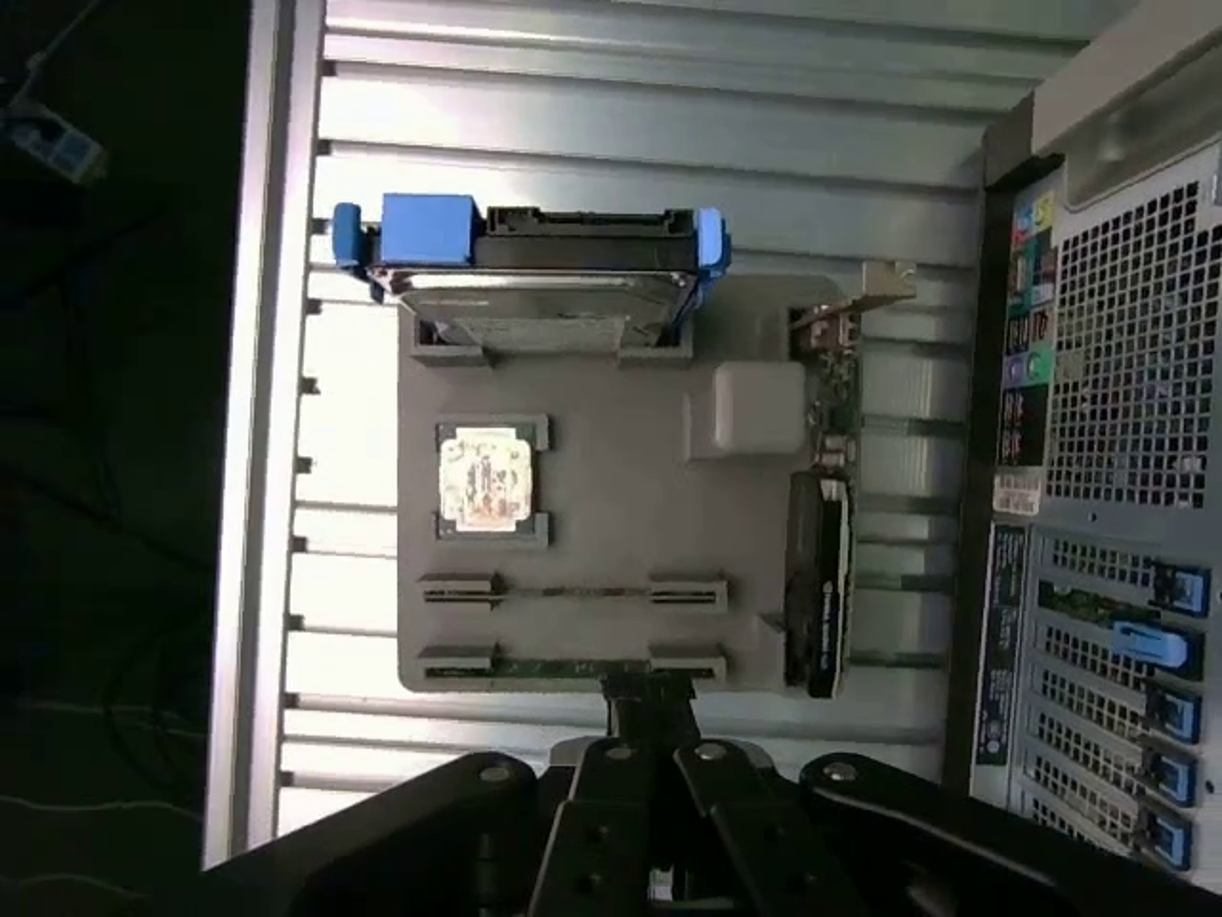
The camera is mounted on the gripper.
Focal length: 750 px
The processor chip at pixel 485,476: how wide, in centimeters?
around 4.3 centimeters
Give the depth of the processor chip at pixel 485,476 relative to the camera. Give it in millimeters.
around 353 millimeters
